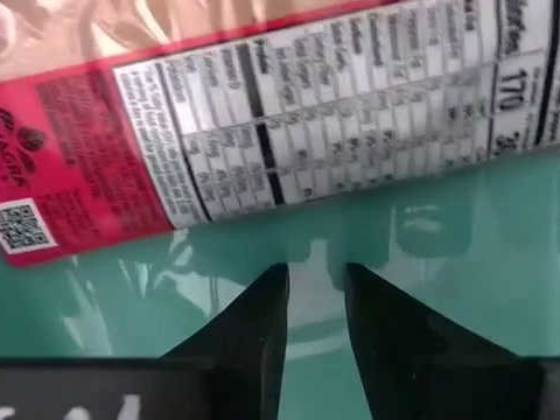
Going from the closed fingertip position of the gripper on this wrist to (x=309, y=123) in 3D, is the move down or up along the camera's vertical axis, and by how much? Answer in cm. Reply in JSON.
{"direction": "up", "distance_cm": 3.8}

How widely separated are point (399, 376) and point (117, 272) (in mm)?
79

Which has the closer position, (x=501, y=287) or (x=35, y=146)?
(x=35, y=146)

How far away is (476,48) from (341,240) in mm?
57

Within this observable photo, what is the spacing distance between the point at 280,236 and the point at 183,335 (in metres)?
0.044

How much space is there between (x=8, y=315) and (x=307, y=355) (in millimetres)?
87

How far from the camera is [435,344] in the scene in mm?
62

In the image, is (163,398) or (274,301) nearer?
(163,398)

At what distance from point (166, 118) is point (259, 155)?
0.071 ft

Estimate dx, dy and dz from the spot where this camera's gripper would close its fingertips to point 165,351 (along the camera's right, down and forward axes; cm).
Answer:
(-4.7, 2.5, 0.8)

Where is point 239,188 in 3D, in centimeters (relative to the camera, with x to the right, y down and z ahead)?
(-1.0, -0.5, 9.1)

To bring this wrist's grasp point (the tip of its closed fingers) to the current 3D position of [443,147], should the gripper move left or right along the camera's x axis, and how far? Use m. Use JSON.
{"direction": "right", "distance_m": 0.027}

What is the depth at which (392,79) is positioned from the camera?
79 millimetres

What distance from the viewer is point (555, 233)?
4.35 inches

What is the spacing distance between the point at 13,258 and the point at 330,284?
86 mm

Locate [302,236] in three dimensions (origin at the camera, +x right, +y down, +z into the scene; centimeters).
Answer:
(0.6, 0.7, 10.7)

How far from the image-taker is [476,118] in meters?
0.086

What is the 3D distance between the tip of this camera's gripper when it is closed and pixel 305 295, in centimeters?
0.9

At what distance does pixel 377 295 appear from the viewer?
0.271ft

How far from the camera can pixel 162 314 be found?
113 millimetres

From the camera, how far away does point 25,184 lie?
0.087m

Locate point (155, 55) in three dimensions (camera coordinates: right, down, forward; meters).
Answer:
(-0.025, -0.031, 0.075)

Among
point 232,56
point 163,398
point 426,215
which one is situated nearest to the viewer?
point 163,398

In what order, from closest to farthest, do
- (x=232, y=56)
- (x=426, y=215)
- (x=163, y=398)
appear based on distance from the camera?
(x=163, y=398)
(x=232, y=56)
(x=426, y=215)

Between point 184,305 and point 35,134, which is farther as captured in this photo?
point 184,305

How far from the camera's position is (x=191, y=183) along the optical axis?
3.50 inches

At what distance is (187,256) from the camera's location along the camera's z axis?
0.351 feet
